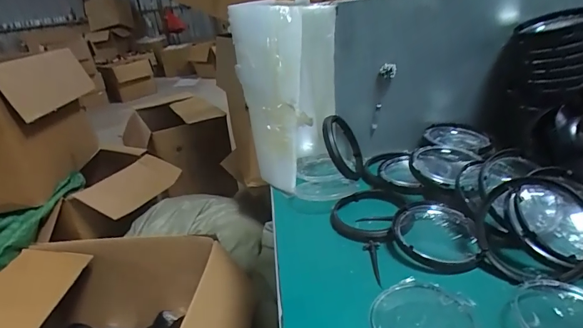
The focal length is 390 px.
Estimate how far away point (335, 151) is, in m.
0.805
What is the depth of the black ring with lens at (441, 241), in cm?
59.0
